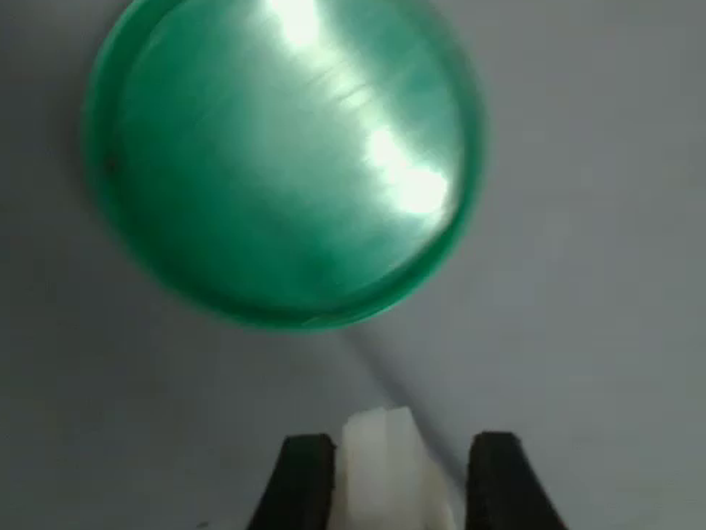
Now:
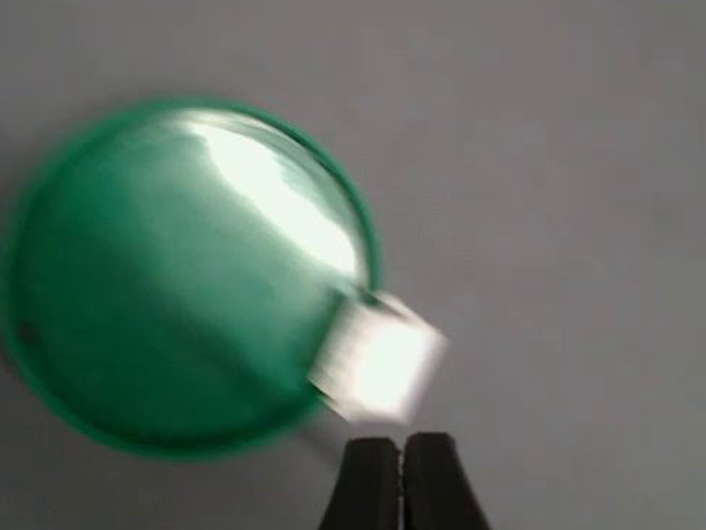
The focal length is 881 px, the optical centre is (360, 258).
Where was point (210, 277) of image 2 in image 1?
[300, 154]
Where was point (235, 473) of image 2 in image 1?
[277, 355]
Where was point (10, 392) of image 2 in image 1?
[76, 225]
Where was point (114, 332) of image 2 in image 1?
[192, 188]
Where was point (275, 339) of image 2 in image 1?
[349, 233]
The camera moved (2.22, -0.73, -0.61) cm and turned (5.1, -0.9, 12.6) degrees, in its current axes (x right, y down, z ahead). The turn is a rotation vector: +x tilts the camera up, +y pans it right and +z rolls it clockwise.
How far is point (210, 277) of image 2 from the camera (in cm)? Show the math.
In image 1: (300, 154)
Lens distortion: small
Without the rotation = (300, 154) rotated by (-5.1, 0.9, -12.6) degrees = (302, 246)
Parallax in x = 302 - 210 = 92 px
Pixels from centre = 302 - 360 = -58 px
Depth = (focal length * move right - pixels from centre * move ahead) / parallax = (881 * 2.22 - (-58) * (-0.61)) / 92 = (1955.82 - 35.38) / 92 = 1920.44 / 92 = 20.9 cm
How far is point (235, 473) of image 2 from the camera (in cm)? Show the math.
In image 1: (277, 355)
Lens distortion: small
Without the rotation = (277, 355) rotated by (-5.1, 0.9, -12.6) degrees = (322, 449)
Parallax in x = 322 - 235 = 87 px
Pixels from centre = 322 - 360 = -38 px
Depth = (focal length * move right - pixels from centre * move ahead) / parallax = (881 * 2.22 - (-38) * (-0.61)) / 87 = (1955.82 - 23.18) / 87 = 1932.64 / 87 = 22.2 cm
